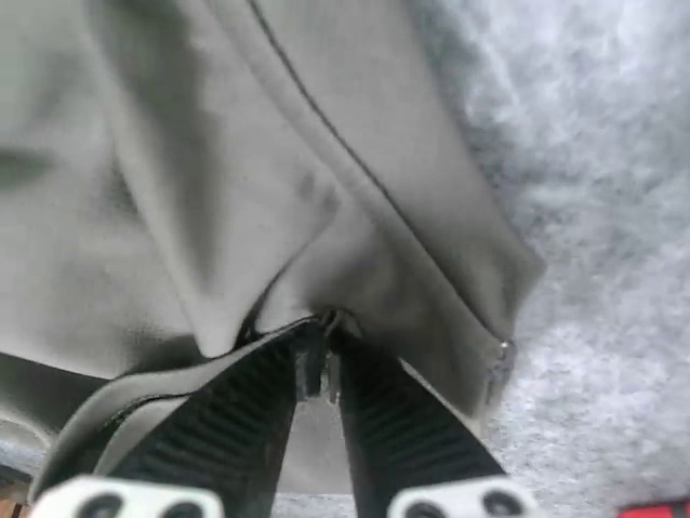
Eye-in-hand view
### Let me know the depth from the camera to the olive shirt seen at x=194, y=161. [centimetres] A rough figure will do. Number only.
9

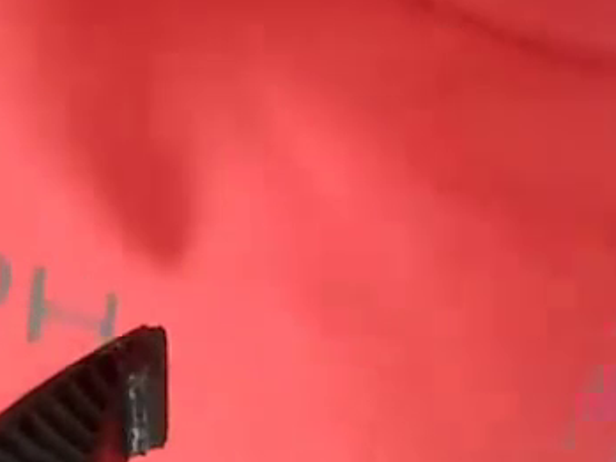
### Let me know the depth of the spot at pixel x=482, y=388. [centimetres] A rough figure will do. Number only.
17

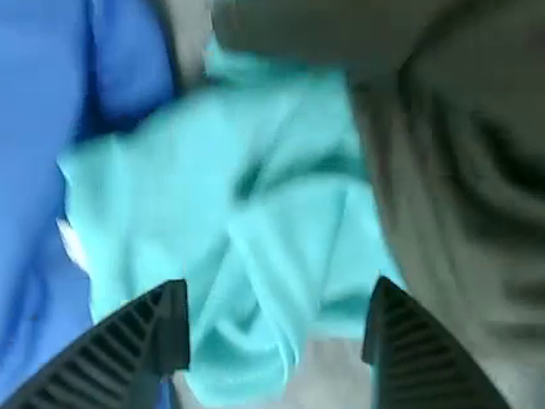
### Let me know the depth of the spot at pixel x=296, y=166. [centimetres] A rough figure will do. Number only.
21

